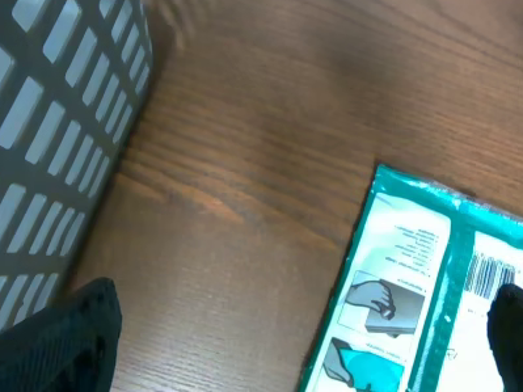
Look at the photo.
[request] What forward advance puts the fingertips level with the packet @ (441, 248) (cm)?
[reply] 17.6 cm
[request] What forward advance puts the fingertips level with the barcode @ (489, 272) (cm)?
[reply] 16.8 cm
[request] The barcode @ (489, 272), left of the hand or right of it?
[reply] right
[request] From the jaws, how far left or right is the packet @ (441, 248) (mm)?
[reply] right by 94 mm
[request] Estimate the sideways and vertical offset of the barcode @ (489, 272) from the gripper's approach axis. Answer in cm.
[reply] right by 12.9 cm / down by 13.7 cm
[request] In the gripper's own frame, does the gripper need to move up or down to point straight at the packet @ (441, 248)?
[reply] down
